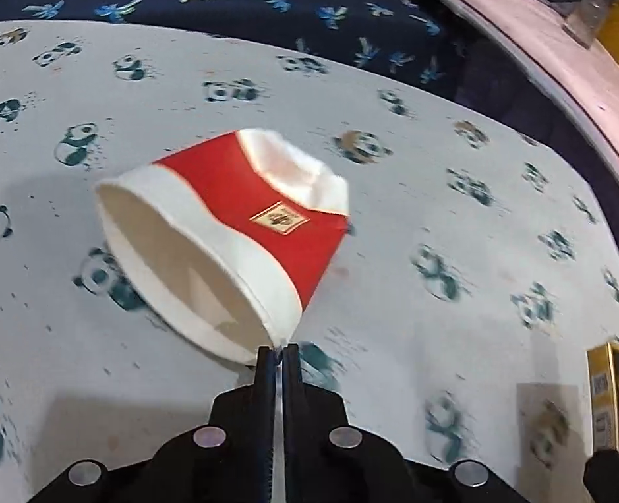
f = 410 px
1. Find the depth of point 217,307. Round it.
14cm
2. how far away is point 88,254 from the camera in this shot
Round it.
16cm
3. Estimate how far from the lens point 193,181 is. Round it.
13cm
